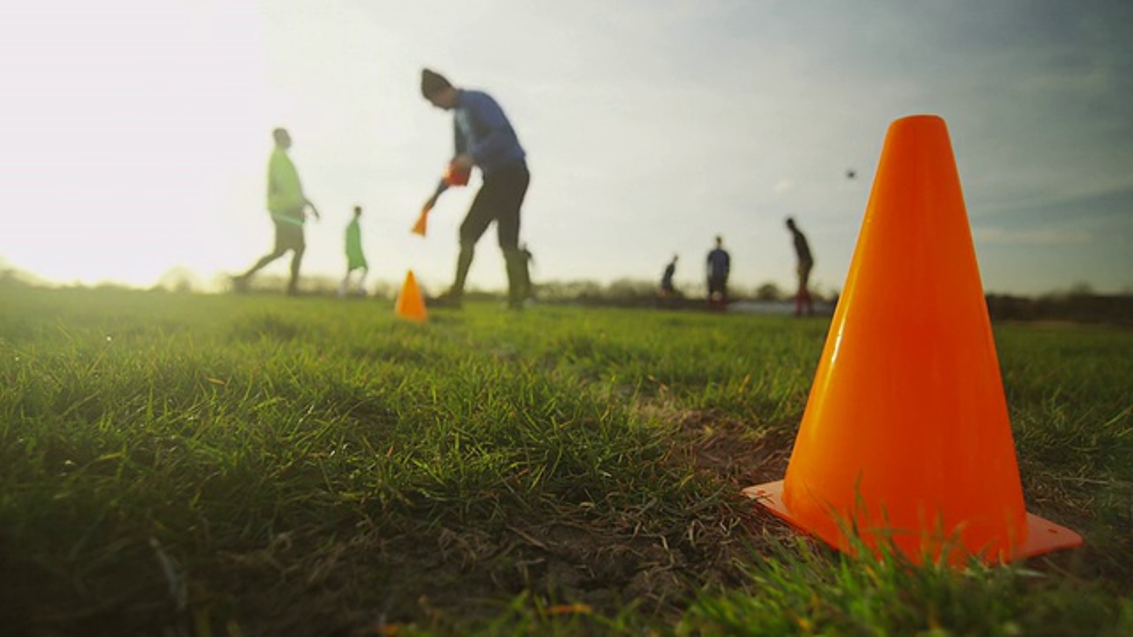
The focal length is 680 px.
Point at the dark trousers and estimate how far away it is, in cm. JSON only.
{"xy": [507, 225], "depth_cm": 480.9}
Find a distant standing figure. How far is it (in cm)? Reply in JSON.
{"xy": [496, 174], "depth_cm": 461.7}
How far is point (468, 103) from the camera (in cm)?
447.8
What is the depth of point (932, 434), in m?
1.591
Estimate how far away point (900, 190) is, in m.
1.697
